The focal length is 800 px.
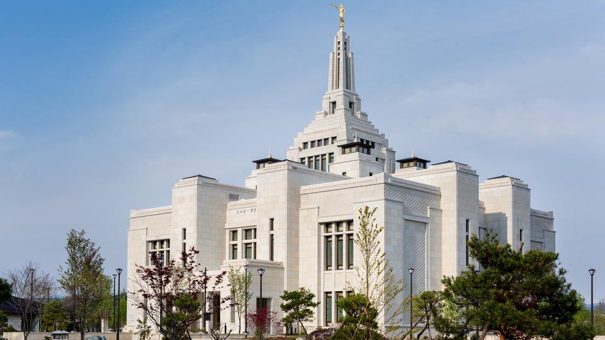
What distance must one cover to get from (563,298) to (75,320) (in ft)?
167

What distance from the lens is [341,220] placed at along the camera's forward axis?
201ft

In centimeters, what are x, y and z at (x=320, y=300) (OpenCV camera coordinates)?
(140, 1015, 6212)

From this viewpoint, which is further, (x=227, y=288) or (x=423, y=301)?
(x=227, y=288)

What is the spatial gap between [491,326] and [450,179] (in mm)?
29210

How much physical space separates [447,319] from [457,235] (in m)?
26.0

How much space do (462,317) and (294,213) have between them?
96.2 feet

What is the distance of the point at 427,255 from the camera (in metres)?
61.7

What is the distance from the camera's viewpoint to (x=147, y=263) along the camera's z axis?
74.1 metres

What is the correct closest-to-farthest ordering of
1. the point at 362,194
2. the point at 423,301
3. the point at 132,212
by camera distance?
1. the point at 423,301
2. the point at 362,194
3. the point at 132,212

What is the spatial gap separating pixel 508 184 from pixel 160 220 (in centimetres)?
3151

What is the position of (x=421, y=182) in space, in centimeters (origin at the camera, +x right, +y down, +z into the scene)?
(978, 101, 6562)

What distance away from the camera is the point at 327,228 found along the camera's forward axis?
63250 mm

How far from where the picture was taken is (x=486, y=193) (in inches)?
2741

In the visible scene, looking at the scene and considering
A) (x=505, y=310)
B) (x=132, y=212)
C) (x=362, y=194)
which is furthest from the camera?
(x=132, y=212)

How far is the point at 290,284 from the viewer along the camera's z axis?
6344 cm

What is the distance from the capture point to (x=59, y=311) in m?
78.4

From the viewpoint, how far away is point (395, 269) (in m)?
57.8

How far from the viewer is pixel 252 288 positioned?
60781 millimetres

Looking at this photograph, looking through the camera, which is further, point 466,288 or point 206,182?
point 206,182

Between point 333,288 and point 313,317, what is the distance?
4304 millimetres

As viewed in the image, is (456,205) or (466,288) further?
(456,205)

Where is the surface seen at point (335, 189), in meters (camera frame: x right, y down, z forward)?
(2.58, 1.50, 62.25)
